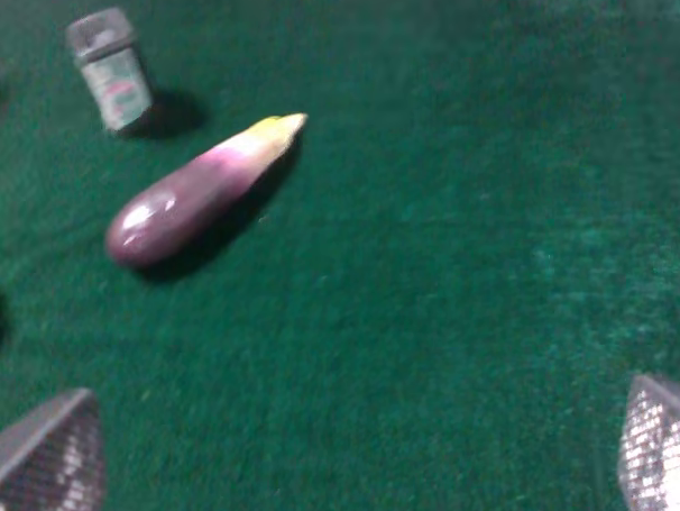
Q: The spot at (201, 324) is how far from the camera? Roughly is fine. Tell me briefly.
A: Roughly 45 centimeters from the viewpoint.
Q: camera to the eggplant @ (199, 190) distance pls
Roughly is fine. Tell me briefly.
A: The depth is 47 centimeters.
Q: Let me know the depth of the spot at (541, 327). Roughly is fine. Tell me briefly.
A: 43 centimeters.
Q: Which has the larger depth value, the spot at (183, 445) or the spot at (379, 163)? Tell me briefly.
A: That would be the spot at (379, 163).
Q: What's the z-distance of the spot at (33, 401) from the camera? Roughly is fine. Tell me briefly.
A: It's 43 centimeters away.
Q: Tell me how far into the scene the spot at (18, 61) sits, measured from the camera. Roughly is fine. Tell me briefly.
A: Approximately 61 centimeters.
Q: What depth would a depth sensor at the camera report for the spot at (461, 397)? Roughly is fine. Tell me briefly.
A: The depth is 41 centimeters.
